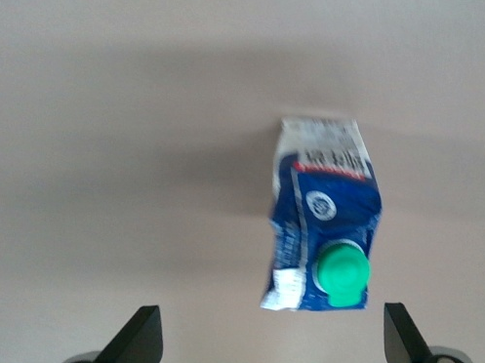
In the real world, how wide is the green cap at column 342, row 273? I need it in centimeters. 3.1 cm
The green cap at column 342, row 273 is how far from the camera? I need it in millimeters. 217 mm
